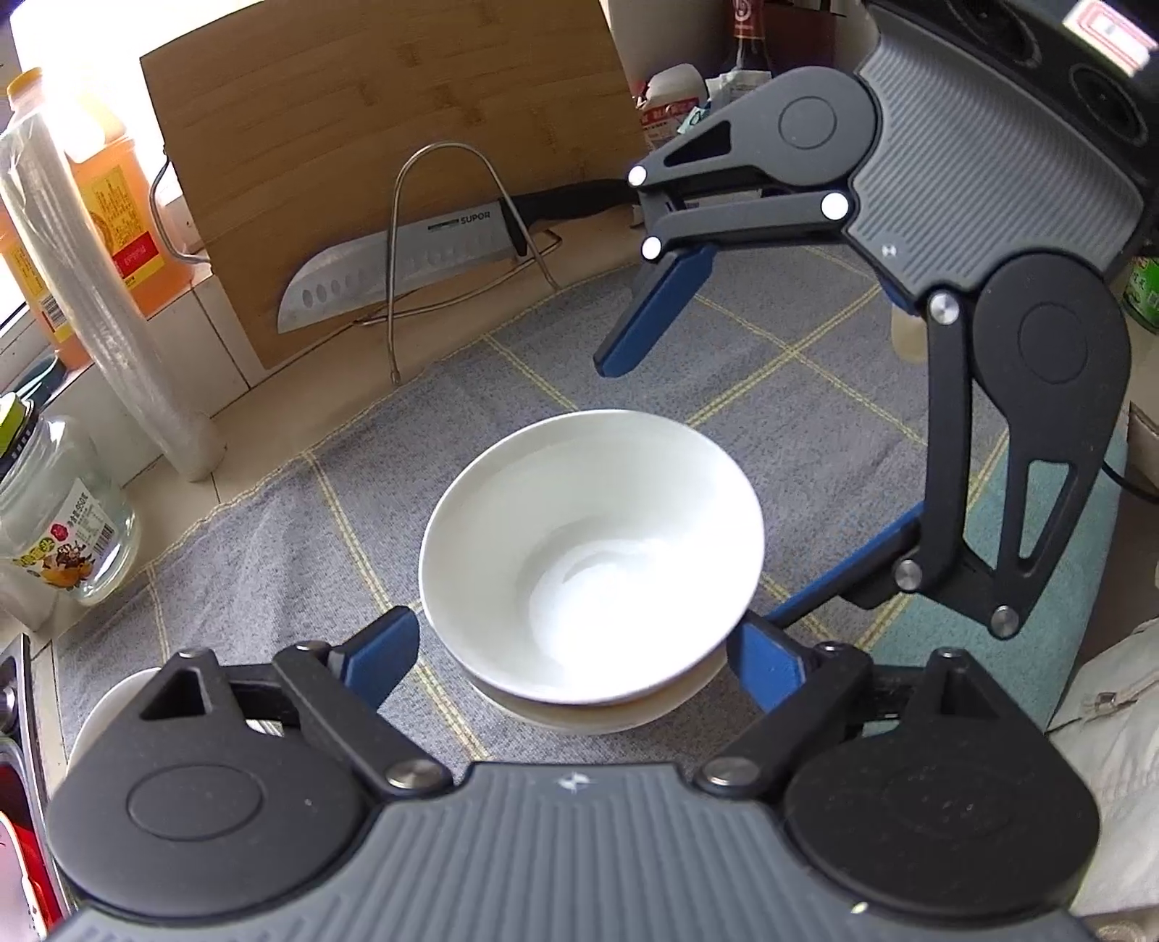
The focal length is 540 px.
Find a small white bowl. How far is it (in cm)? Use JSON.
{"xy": [593, 554], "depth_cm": 19.0}
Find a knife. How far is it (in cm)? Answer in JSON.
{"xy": [344, 279], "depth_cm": 31.6}
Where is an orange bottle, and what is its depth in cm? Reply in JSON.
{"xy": [159, 269], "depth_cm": 29.2}
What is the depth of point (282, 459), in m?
0.34
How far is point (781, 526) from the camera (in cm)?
26.6
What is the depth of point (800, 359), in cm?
34.2
